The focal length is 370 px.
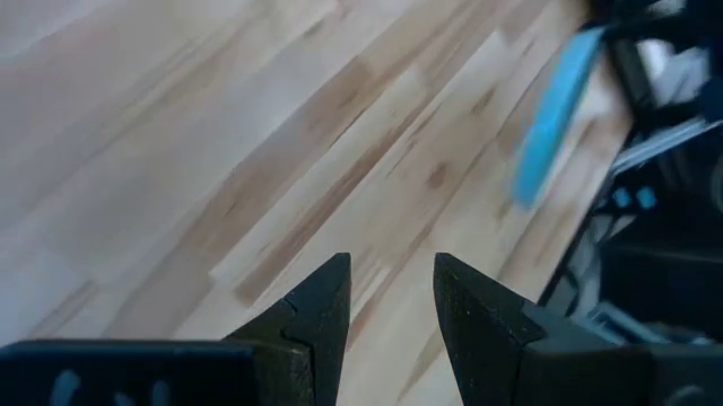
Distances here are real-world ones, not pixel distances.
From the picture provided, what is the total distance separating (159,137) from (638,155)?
69.3 centimetres

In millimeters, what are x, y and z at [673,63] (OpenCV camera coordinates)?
(568, -262, 664)

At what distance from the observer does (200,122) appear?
0.897 ft

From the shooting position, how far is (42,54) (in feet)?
0.74

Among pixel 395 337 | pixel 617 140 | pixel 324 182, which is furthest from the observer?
pixel 617 140

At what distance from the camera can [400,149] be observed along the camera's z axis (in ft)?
1.22

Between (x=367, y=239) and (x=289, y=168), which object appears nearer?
(x=289, y=168)

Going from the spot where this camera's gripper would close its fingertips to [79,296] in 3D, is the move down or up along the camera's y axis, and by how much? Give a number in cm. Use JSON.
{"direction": "down", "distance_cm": 4.0}

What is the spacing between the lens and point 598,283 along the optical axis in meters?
2.23

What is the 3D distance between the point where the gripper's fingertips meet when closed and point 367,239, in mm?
245

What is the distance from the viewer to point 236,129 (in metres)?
0.29

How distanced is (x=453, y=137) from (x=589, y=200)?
0.30m

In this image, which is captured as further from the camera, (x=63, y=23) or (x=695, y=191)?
(x=695, y=191)

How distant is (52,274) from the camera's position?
0.755 feet

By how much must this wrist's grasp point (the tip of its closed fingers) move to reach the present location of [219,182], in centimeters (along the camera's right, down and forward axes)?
(-12.1, -3.8, 17.2)

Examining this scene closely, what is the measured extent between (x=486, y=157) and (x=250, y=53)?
0.29 m

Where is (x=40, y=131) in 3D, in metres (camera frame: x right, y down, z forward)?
(-0.201, -0.047, 0.225)

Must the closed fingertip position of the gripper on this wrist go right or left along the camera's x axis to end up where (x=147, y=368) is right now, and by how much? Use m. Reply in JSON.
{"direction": "left", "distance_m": 0.030}

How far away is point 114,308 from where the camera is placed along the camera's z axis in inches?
9.76

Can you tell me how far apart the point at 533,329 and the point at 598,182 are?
24.69 inches

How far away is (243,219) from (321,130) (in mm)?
103

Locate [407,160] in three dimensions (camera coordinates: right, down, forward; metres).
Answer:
(0.045, -0.047, 0.377)

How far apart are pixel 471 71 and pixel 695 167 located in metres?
0.59

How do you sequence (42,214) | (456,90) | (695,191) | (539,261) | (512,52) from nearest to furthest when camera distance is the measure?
(42,214)
(456,90)
(512,52)
(539,261)
(695,191)

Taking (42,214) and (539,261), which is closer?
(42,214)

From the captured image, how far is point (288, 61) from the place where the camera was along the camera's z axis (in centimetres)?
30.8

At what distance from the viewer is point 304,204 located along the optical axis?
31.9cm
